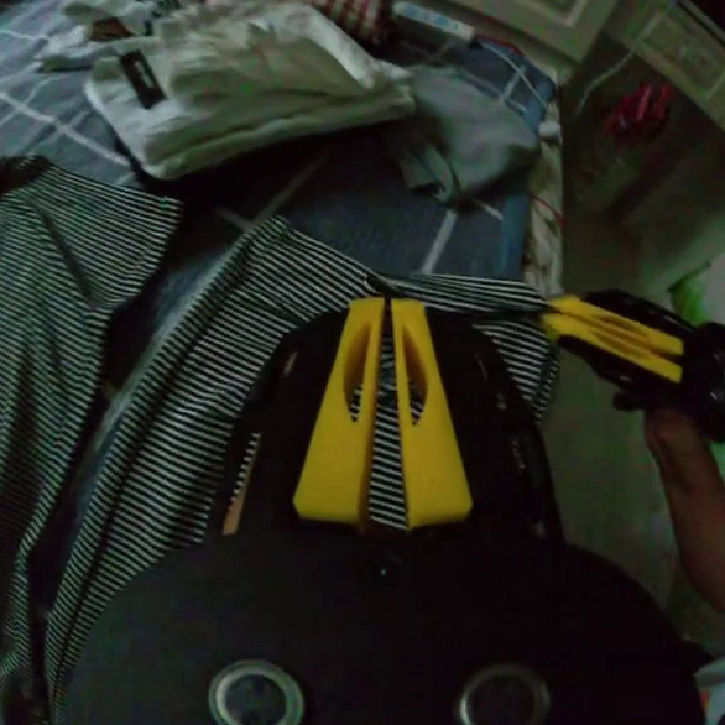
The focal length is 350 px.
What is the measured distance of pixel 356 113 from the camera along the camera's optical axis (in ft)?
1.557

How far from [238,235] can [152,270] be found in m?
0.130

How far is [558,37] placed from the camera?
0.740 meters

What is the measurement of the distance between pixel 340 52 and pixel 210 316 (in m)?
0.518

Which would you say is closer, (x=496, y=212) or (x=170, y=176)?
(x=170, y=176)

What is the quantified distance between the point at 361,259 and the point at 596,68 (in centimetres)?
131.0

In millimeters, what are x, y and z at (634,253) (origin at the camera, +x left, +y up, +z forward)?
(-1986, 728, 1972)

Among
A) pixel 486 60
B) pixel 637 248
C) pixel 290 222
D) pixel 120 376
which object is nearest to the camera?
pixel 120 376

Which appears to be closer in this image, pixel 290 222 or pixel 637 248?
pixel 290 222

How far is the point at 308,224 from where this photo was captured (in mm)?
490

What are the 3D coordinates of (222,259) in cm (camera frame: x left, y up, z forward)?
(18.9, 13.1, 42.9)

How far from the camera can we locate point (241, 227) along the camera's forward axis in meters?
0.465

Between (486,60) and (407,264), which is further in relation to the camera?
(486,60)

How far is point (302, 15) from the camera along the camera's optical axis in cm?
47.4

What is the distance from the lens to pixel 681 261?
154.7 cm

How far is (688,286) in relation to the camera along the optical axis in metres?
1.478

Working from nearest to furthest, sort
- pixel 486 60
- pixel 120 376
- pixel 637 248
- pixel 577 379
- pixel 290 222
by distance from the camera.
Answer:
pixel 120 376, pixel 290 222, pixel 486 60, pixel 577 379, pixel 637 248

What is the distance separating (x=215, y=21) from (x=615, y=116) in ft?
4.664

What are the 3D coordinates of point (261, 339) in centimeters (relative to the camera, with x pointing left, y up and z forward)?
(12.3, 2.6, 41.7)

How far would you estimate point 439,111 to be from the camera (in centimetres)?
60.6

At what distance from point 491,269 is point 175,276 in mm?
481

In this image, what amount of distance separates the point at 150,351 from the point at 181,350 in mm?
48

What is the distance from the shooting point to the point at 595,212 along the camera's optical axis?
189.6cm
